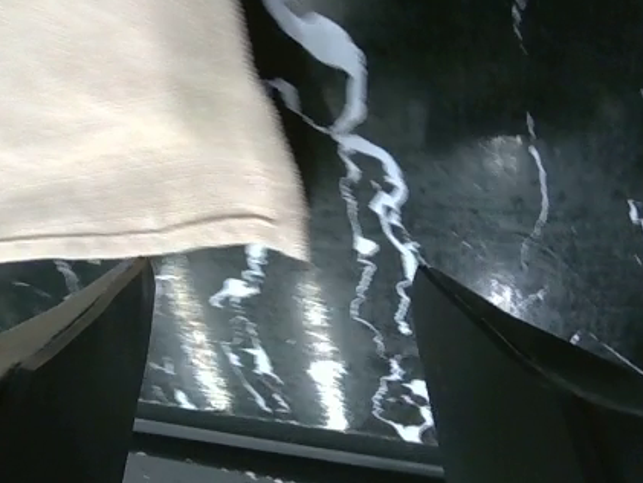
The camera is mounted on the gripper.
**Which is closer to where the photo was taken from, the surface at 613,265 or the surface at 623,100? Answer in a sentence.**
It looks like the surface at 623,100 is nearer.

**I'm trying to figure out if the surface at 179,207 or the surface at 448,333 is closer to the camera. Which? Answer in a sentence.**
The surface at 448,333 is in front.

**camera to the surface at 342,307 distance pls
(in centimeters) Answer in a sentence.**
I'd say 22.3 centimetres.

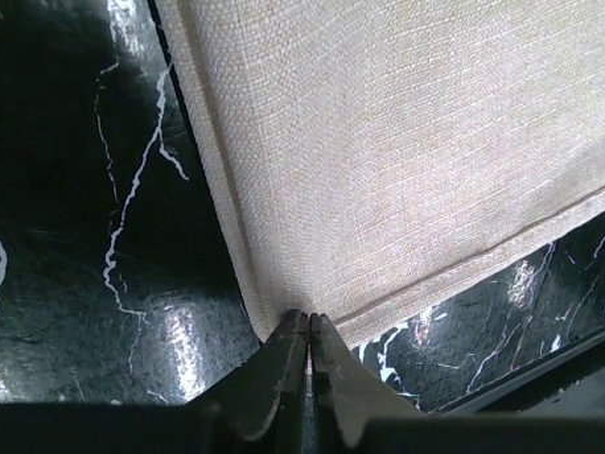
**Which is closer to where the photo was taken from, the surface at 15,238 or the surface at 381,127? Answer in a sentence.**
It looks like the surface at 15,238 is nearer.

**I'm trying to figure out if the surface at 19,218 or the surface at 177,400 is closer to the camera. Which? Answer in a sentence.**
The surface at 177,400 is in front.

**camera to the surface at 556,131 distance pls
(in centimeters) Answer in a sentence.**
I'd say 16.7 centimetres.

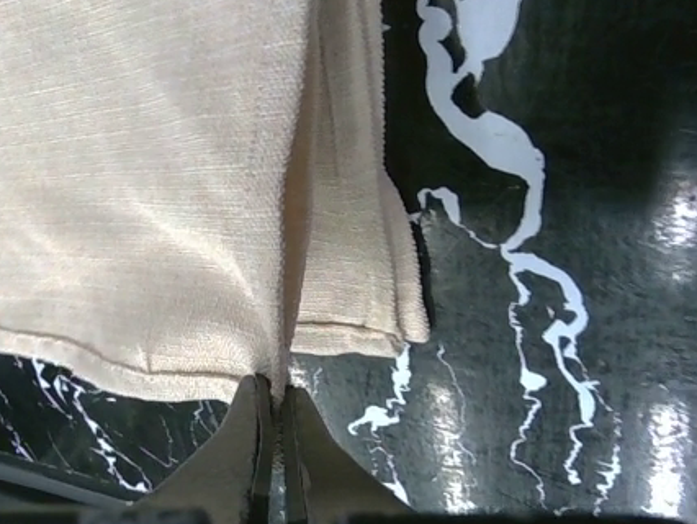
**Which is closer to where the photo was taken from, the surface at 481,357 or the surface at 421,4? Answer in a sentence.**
It looks like the surface at 421,4 is nearer.

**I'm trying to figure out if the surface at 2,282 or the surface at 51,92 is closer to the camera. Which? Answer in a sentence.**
The surface at 51,92 is in front.

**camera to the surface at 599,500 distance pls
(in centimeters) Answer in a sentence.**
I'd say 19.9 centimetres.

